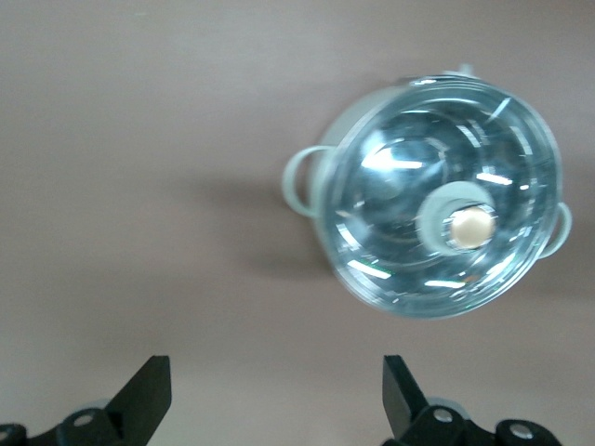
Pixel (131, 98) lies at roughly 16.8 inches from the camera.
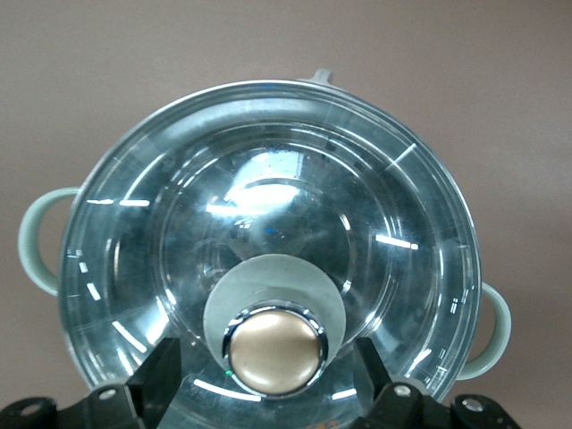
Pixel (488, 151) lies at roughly 12.8 inches from the camera.
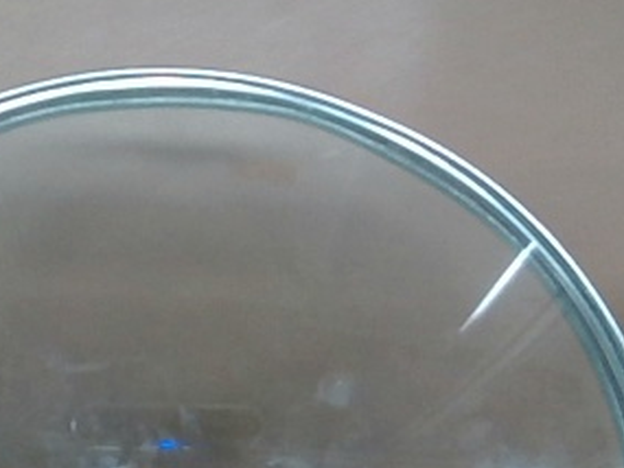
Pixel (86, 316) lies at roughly 12.1 inches from the camera.
